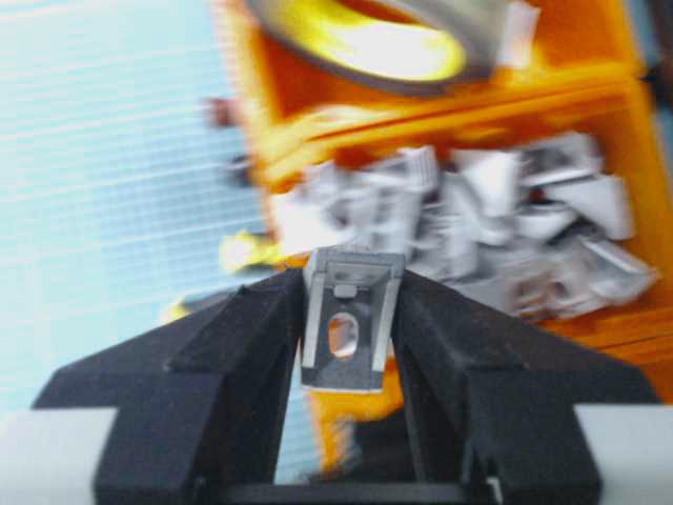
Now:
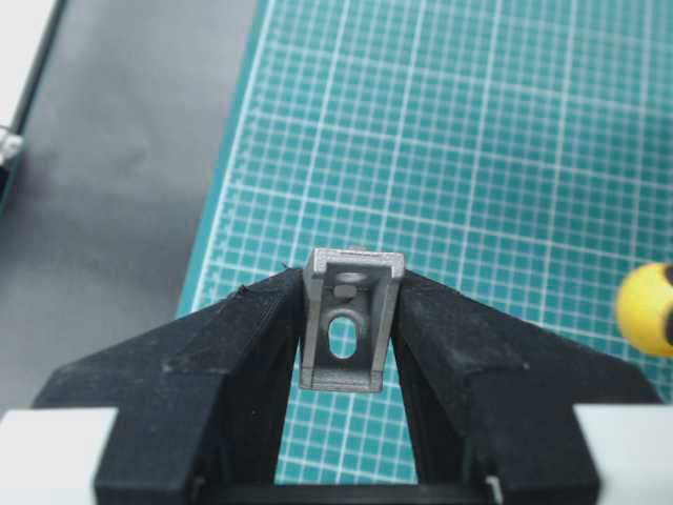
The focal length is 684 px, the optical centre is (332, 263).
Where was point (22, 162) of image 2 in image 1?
out of view
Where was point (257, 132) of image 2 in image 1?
out of view
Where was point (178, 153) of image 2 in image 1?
out of view
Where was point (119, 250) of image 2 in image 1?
out of view
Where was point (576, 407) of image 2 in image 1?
on the gripper
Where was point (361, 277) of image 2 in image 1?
moved
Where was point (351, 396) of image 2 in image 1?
hidden
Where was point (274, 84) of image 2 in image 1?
out of view
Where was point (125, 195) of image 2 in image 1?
out of view
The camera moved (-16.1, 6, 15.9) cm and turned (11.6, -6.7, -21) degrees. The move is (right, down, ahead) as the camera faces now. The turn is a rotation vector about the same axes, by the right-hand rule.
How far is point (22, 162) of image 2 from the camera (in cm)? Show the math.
In image 1: out of view, so can't triangulate
Estimated depth ≈ 41.1 cm
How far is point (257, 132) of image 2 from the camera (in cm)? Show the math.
In image 1: out of view, so can't triangulate
Estimated depth ≈ 41.2 cm
